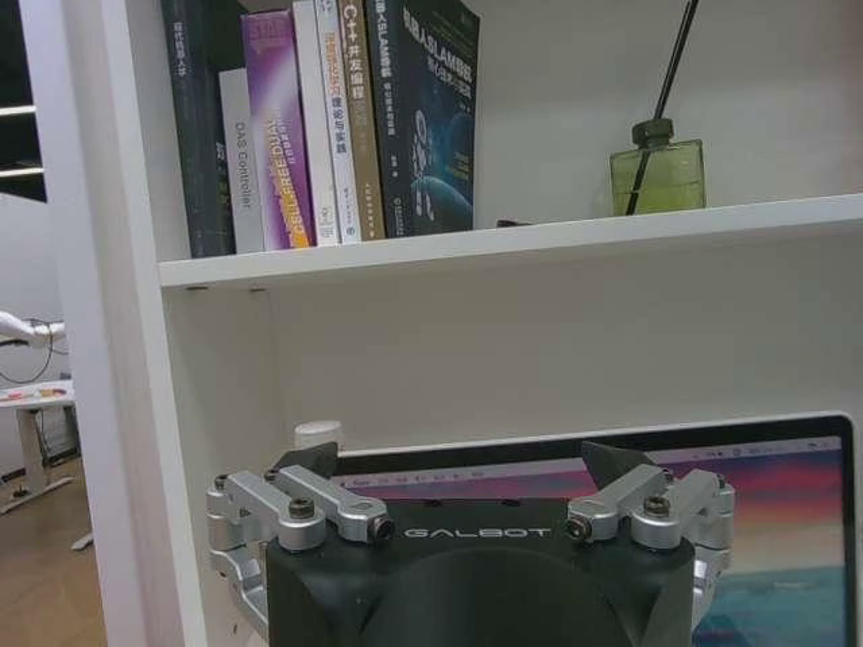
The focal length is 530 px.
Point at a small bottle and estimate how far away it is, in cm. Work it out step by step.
Pixel: (672, 175)
Edges: (612, 169), (703, 162)
Apparent span = sqrt((703 - 612)^2 + (169 - 162)^2) = 91 px
Physical span ≈ 8.7 cm
Distance = focal length * physical span / apparent span = 530 * 8.7 / 91 = 50.7 cm
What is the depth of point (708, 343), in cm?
60.5
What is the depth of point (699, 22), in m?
0.581
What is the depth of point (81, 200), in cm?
62.1
